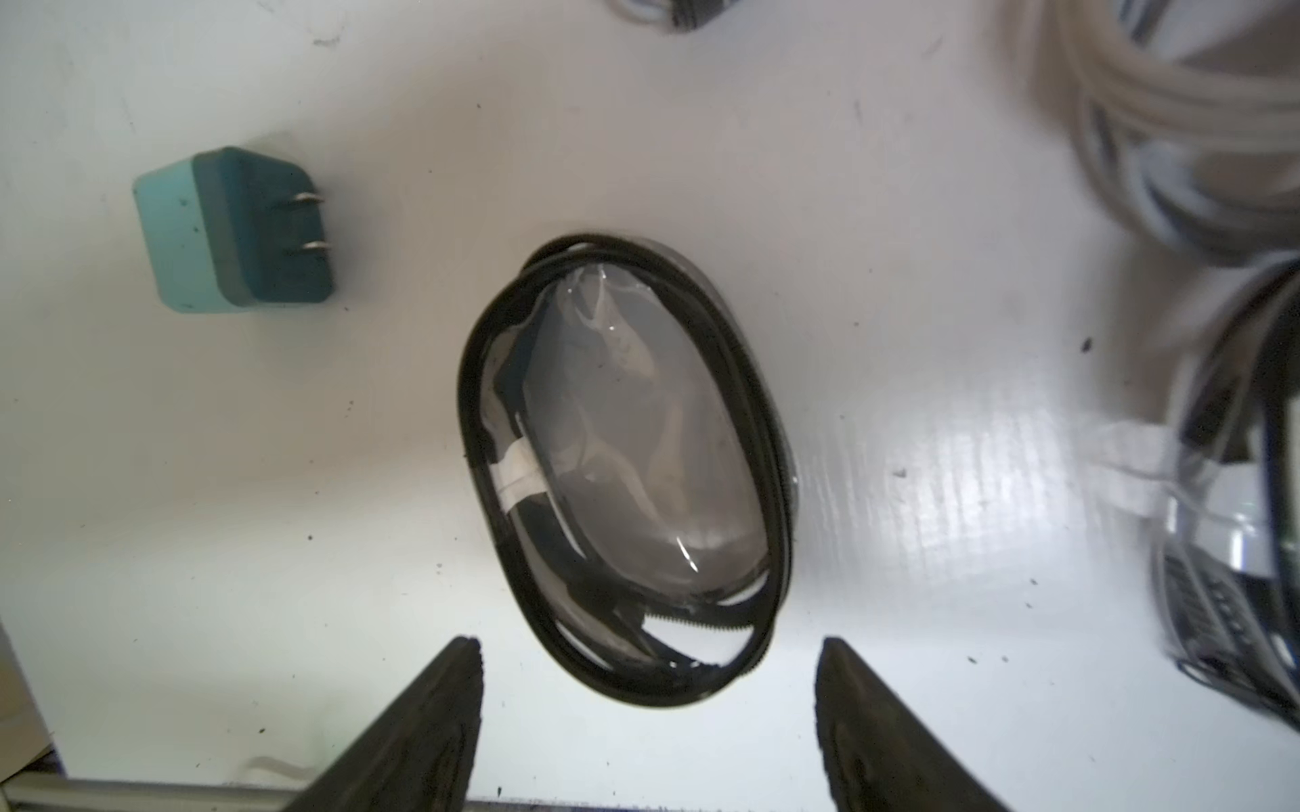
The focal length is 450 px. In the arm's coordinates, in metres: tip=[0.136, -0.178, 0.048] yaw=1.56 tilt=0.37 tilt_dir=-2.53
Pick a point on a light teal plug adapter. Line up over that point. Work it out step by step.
Light teal plug adapter: pixel (237, 246)
Where the gripper would land: (678, 564)
Gap right in the image ≈ -0.124 m
Gap up in the image ≈ 0.086 m
Image right, in the arm's axes = (cos(yaw), sin(yaw)) = (cos(1.56), sin(1.56)) = (0.011, 1.000)
Image up, in the arm's axes = (-sin(yaw), cos(yaw)) = (-1.000, 0.011)
Move = gap right × image right + gap up × image up = -0.124 × (0.011, 1.000) + 0.086 × (-1.000, 0.011) = (-0.087, -0.123) m
New position = tip + move = (0.136, -0.178) + (-0.087, -0.123) = (0.049, -0.301) m
Distance to move = √((-0.087)² + (-0.123)²) = 0.151 m
Lined up already (within 0.02 m)? 0.151 ≥ 0.02, so no
